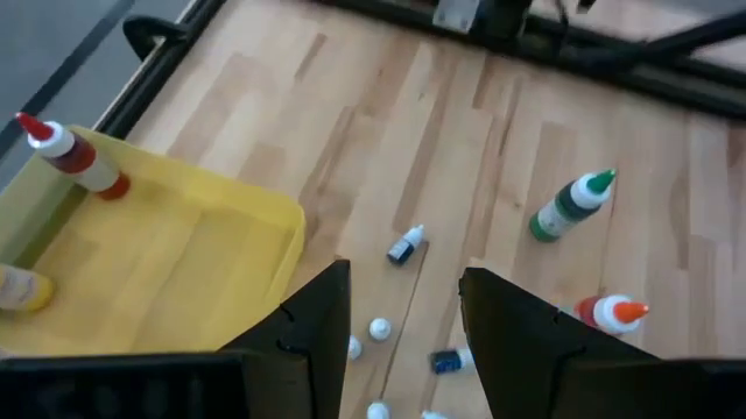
From the camera's view, is the gripper positioned to the right of the translucent yellow tray at pixel <169, 261>? -> Yes
Pick the translucent yellow tray at pixel <169, 261> as your reference: is the small yellow bottle to the left or to the right in the frame? -> Left
Moving forward 10 cm, would the gripper's fingertips go farther than the translucent yellow tray at pixel <169, 261>? -> No
Would the fingertips move past the small yellow bottle with the gripper advancing 30 cm? -> Yes
